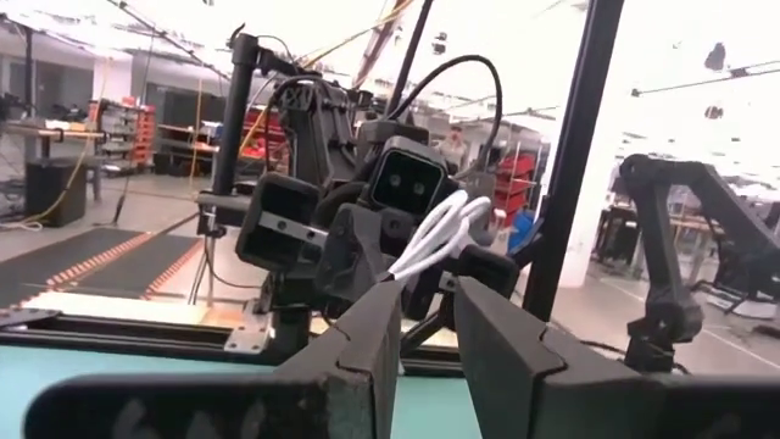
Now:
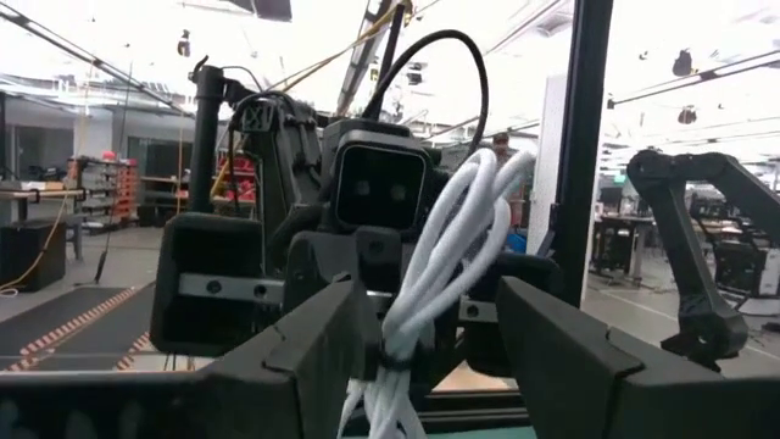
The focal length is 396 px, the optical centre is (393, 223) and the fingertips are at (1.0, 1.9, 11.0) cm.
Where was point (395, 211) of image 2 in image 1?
[414, 201]
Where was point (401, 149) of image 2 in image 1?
[427, 160]
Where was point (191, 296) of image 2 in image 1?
[267, 228]
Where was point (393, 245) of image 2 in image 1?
[406, 225]
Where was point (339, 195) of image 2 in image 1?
[377, 182]
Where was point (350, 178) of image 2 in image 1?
[387, 172]
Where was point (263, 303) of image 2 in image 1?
[311, 243]
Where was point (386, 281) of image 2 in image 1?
[396, 249]
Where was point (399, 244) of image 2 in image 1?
[410, 225]
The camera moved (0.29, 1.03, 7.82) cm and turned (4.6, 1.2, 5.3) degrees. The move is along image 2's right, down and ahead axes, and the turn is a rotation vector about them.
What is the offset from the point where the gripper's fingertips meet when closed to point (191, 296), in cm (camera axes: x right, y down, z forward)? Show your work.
Match in image 1: (267, 228)
Lens distortion: small
With the camera's turn undone = (267, 228) rotated by (-4.6, -1.2, -5.3) degrees = (260, 272)
Parallax in x = 260 - 191 = 69 px
Pixels from centre = 260 - 393 = -133 px
Depth = (focal length * move right - pixels from centre * move ahead) / parallax = (396 * 0.29 - (-133) * 7.82) / 69 = (114.84 - (-1040.06)) / 69 = 1154.9 / 69 = 16.7 cm
Right of the camera = (x - centre x) * depth / focal length = (191 - 393) * 16.7 / 396 = -8.5 cm
Down from the camera = (y - centre y) * depth / focal length = (296 - 223) * 16.7 / 396 = 3.1 cm
From the fingertips = (right, down, depth) - fingertips = (-8.5, 3.1, 16.7) - (1.0, 1.9, 11.0) = (-9.5, 1.2, 5.7) cm
Would the fingertips close on that exact spot? no
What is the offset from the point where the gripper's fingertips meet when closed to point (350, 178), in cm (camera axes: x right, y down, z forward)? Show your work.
Match in image 1: (387, 172)
Lens distortion: small
With the camera's turn undone = (387, 172) rotated by (-4.6, -1.2, -5.3) degrees = (376, 205)
Parallax in y = 205 - 178 = 27 px
Pixels from centre = 205 - 223 = -18 px
Depth = (focal length * move down - pixels from centre * move ahead) / parallax = (396 * 1.03 - (-18) * 7.82) / 27 = (407.88 - (-140.76)) / 27 = 548.64 / 27 = 20.3 cm
Right of the camera = (x - centre x) * depth / focal length = (350 - 393) * 20.3 / 396 = -2.2 cm
Down from the camera = (y - centre y) * depth / focal length = (178 - 223) * 20.3 / 396 = -2.3 cm
From the fingertips = (right, down, depth) - fingertips = (-2.2, -2.3, 20.3) - (1.0, 1.9, 11.0) = (-3.2, -4.2, 9.3) cm
Would the fingertips close on that exact spot? no
